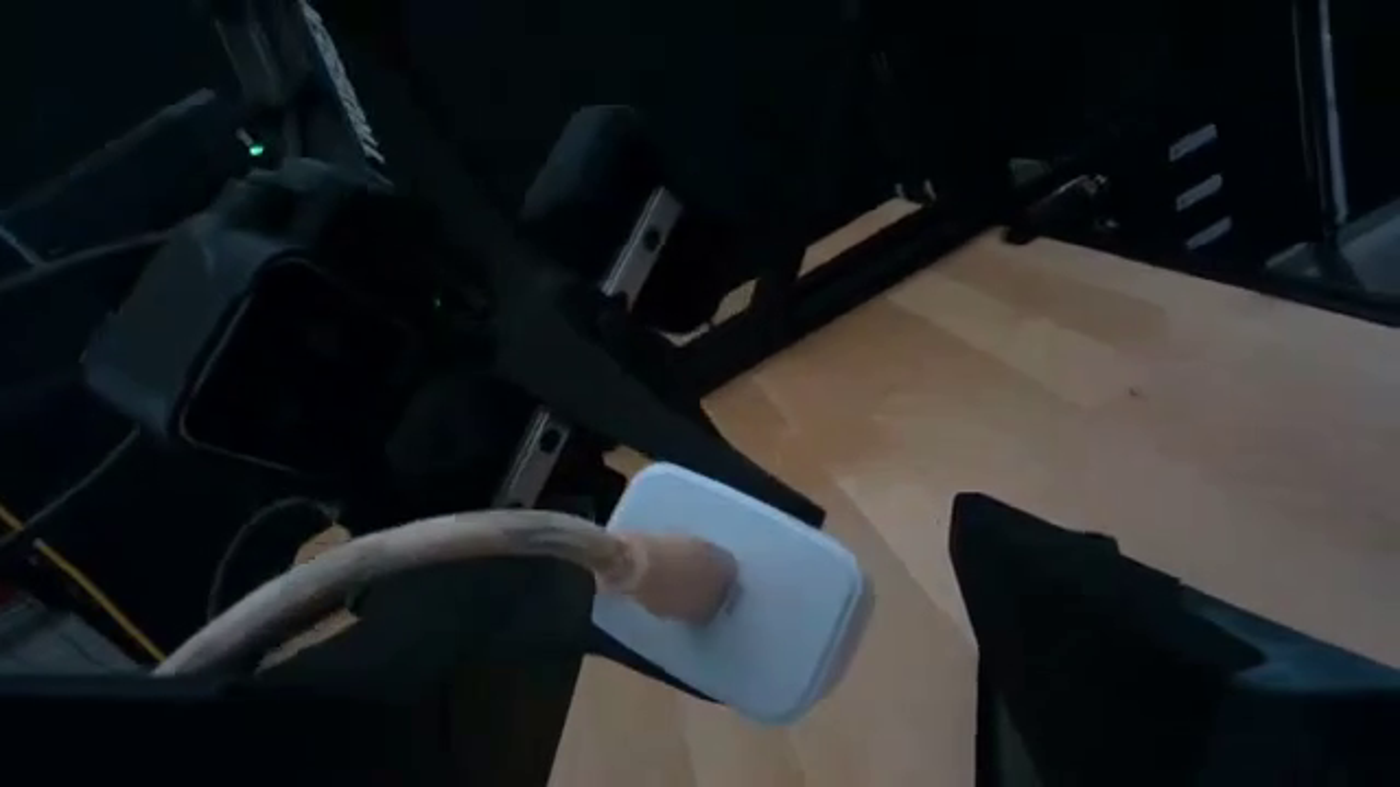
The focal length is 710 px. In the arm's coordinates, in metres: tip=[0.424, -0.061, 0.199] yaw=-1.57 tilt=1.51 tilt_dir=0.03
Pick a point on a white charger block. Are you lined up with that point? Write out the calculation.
White charger block: at (766, 656)
Where the gripper would land, going straight down: (771, 524)
Gap right in the image ≈ -0.007 m
Gap up in the image ≈ -0.013 m
Image right, in the arm's axes = (cos(yaw), sin(yaw)) = (cos(-1.57), sin(-1.57)) = (0.001, -1.000)
Image up, in the arm's axes = (-sin(yaw), cos(yaw)) = (1.000, 0.001)
Move = gap right * image right + gap up * image up = -0.007 * (0.001, -1.000) + (-0.013) * (1.000, 0.001) = (-0.013, 0.007) m
Target = tip + move = (0.424, -0.061) + (-0.013, 0.007) = (0.411, -0.054) m
Distance to move = sqrt((-0.013)^2 + 0.007^2) = 0.015 m
Lined up (within 0.02 m)? 0.015 < 0.02, so yes
